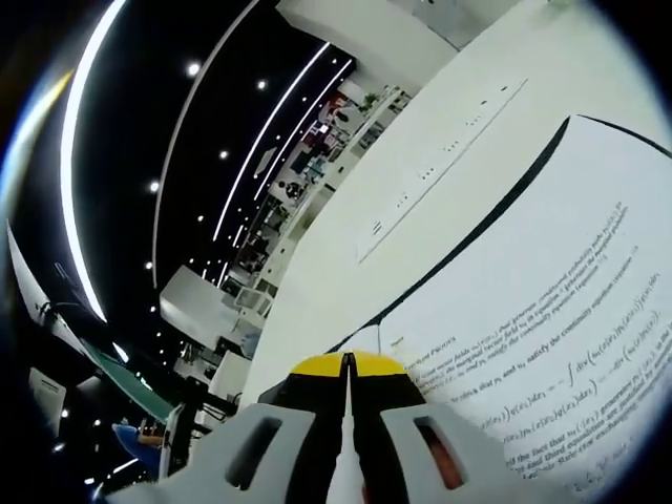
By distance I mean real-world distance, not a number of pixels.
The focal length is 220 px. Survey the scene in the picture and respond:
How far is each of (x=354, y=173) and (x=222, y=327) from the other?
402.5 cm

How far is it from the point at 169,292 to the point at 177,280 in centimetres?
34.7

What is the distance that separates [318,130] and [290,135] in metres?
1.184

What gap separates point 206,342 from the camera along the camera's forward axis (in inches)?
142.69

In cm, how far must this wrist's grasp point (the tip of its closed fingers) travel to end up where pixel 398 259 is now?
10.1

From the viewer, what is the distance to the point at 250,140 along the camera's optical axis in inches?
160.01

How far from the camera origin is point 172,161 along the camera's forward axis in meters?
2.166

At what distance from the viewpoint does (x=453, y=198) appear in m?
0.166

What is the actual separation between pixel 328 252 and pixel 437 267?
306 mm

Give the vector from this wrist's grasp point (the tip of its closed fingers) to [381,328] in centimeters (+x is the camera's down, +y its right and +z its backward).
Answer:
(-1.2, 2.2, -2.3)

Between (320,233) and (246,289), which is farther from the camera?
(246,289)

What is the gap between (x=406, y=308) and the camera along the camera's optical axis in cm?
13.8

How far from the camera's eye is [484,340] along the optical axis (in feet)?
0.251

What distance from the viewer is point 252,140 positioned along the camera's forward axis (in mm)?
4087

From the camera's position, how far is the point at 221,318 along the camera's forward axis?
3.679 meters

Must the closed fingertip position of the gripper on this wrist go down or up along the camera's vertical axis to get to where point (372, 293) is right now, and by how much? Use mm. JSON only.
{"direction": "up", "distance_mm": 28}

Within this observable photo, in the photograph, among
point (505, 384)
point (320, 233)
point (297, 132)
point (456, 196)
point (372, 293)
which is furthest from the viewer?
point (297, 132)

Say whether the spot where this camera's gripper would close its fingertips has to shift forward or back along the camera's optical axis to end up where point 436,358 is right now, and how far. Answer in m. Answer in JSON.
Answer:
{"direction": "back", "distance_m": 0.031}

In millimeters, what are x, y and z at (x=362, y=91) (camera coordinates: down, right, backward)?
(-4711, 526, -5040)

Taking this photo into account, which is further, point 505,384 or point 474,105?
point 474,105

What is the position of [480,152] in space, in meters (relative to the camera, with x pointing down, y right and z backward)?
(-0.094, 0.123, -0.157)

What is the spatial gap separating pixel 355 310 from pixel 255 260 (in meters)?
4.963

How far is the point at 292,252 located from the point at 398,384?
8.210 feet

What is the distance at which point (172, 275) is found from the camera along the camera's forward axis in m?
3.845

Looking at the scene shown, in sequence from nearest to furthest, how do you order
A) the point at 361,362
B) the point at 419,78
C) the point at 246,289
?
the point at 361,362 → the point at 419,78 → the point at 246,289

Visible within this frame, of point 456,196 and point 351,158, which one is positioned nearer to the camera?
point 456,196

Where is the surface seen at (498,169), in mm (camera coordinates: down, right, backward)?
(-65, 115, -127)
